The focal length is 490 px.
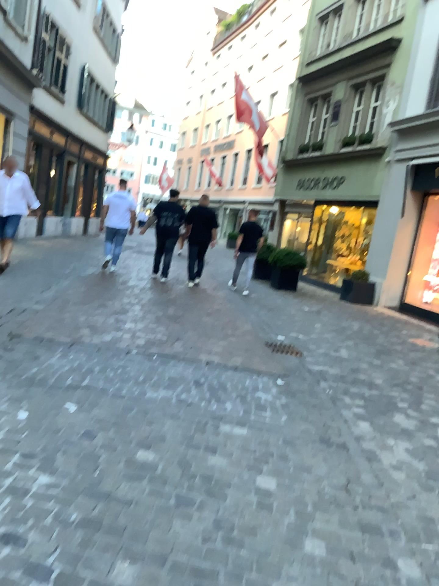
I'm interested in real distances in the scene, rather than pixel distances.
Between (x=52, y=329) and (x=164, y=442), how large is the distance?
250cm

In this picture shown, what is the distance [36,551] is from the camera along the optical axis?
5.69 ft

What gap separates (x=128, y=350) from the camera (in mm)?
4555

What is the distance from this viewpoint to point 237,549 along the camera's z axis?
6.42 feet

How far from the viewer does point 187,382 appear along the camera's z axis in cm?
390

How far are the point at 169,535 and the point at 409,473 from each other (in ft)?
5.59

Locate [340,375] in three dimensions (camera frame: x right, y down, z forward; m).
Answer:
(1.25, 0.91, 4.99)

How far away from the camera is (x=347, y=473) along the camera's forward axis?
2.83m

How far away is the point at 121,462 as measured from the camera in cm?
245

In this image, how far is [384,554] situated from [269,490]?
1.94ft

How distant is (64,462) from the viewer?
93.0 inches

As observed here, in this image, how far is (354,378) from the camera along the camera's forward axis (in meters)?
4.98

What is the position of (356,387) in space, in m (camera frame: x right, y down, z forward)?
(1.33, 0.96, 4.69)

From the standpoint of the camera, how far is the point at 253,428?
3.22 meters

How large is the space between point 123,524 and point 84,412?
1.12 meters

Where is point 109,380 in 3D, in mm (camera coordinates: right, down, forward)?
(-816, 699, 3654)

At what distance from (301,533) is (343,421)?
65.4 inches
